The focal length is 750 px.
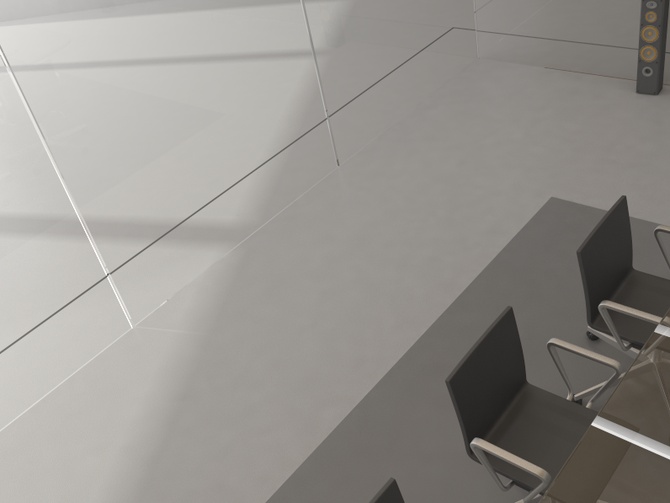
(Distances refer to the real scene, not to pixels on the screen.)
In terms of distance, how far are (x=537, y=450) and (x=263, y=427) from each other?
1394 millimetres

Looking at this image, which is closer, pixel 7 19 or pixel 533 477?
pixel 533 477

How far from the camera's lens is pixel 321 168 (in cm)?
520

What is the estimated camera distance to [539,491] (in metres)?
2.40

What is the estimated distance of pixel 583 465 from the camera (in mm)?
2242

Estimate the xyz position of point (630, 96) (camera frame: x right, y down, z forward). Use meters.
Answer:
(2.11, -1.11, 5.34)

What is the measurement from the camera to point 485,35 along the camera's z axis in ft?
20.2

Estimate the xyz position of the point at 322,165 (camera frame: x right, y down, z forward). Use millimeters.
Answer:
(-85, -599, 5207)

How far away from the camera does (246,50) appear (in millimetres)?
4397

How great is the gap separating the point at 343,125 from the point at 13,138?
93.9 inches

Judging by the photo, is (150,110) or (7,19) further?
(150,110)

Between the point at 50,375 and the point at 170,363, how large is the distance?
25.3 inches

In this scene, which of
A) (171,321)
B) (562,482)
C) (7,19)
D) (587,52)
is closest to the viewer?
(562,482)

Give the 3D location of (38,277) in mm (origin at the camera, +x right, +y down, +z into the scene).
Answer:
(-1507, 133, 3787)

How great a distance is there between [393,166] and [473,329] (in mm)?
1749

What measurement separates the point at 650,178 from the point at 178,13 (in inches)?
115

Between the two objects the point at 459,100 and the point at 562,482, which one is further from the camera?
the point at 459,100

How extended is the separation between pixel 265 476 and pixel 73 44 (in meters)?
2.22

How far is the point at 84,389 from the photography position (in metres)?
4.00

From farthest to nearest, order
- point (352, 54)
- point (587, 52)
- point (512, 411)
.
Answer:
point (587, 52)
point (352, 54)
point (512, 411)

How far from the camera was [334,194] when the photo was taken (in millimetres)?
5067

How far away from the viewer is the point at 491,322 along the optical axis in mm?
3813

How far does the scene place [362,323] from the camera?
3995mm
